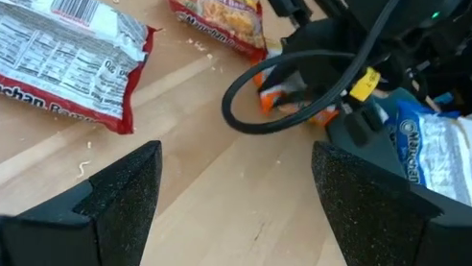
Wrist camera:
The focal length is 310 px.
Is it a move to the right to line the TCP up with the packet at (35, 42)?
no

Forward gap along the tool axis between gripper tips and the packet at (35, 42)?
about 12 centimeters

